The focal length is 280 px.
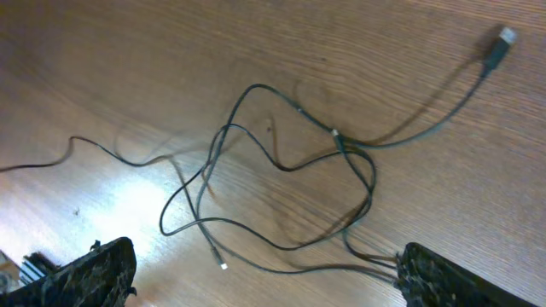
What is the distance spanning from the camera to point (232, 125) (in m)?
0.366

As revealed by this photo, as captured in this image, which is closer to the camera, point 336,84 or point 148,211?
point 336,84

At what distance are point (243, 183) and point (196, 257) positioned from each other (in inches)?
5.48

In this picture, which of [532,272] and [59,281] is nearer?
[59,281]

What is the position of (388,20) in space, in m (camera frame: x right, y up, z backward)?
(0.124, 0.139, -0.289)

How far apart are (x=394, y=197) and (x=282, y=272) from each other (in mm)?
168

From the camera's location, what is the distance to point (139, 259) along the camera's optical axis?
0.447 m

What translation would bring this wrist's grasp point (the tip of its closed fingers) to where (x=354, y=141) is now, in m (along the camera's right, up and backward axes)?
(0.094, 0.047, -0.215)

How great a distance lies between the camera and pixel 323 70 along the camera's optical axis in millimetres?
317

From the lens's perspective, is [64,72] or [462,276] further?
[64,72]

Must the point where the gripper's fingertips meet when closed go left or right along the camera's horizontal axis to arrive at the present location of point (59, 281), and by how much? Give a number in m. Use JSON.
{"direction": "left", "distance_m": 0.048}

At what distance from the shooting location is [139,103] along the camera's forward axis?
0.422 meters

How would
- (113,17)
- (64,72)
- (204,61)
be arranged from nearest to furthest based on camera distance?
(204,61) → (113,17) → (64,72)

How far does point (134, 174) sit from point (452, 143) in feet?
1.417

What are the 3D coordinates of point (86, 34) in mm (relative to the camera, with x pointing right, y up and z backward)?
(-306, 197, -455)

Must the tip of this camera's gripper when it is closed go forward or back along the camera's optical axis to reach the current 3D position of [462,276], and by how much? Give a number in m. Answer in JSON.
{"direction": "back", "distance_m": 0.027}

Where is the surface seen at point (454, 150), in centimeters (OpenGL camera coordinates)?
(18.4, 0.3, -27.5)

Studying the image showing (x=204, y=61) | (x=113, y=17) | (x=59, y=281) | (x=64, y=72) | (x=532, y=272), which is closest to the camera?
(x=59, y=281)

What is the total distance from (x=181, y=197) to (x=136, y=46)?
238 mm

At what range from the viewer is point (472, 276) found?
0.068 metres

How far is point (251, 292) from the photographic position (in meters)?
0.373

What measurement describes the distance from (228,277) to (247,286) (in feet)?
0.101

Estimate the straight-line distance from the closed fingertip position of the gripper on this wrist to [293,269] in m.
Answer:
0.279

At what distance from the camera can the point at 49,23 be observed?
19.20 inches

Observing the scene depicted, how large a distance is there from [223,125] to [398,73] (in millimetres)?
218

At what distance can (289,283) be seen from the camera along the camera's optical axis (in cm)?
35.1

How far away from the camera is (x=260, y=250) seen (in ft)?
1.193
